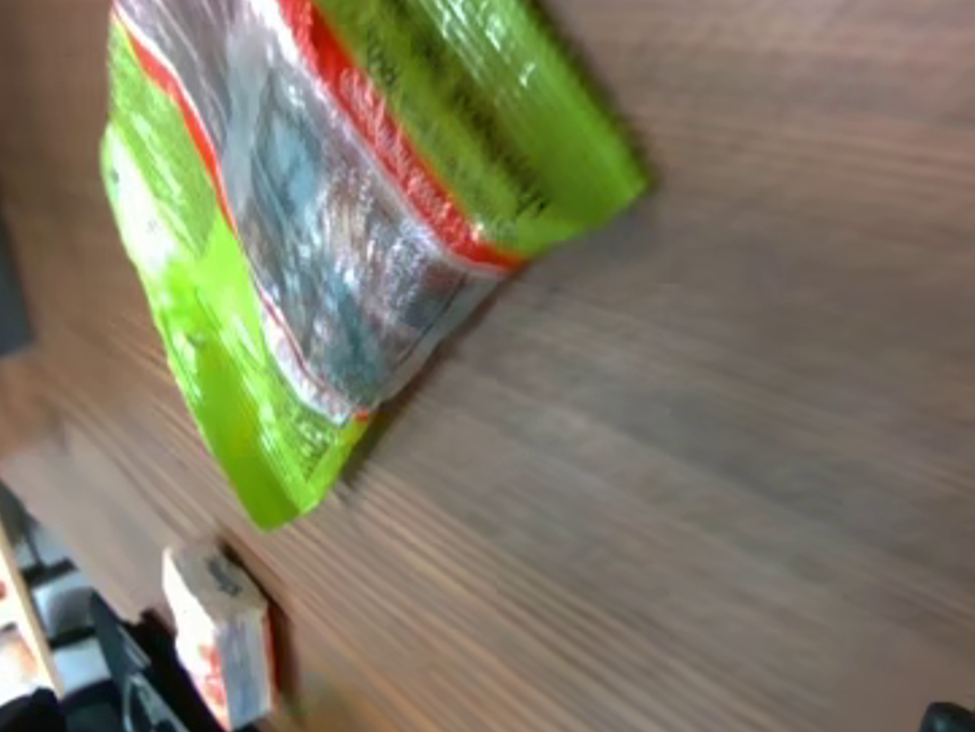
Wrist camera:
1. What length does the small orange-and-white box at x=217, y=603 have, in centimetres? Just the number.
8
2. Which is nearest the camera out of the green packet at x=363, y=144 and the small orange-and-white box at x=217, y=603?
green packet
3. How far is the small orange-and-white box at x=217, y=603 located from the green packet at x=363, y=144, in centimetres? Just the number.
25
